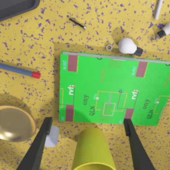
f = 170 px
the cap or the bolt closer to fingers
bolt
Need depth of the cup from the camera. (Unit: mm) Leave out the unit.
303
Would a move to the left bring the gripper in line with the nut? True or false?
False.
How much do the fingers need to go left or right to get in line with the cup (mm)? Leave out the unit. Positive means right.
4
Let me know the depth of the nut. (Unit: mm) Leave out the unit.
280
